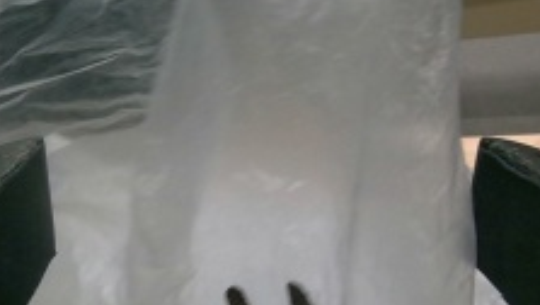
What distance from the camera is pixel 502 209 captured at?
0.095 metres

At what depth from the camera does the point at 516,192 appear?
0.091 meters

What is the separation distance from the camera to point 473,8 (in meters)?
1.452

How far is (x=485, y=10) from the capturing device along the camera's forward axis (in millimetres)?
1449

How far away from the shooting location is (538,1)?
1409 millimetres
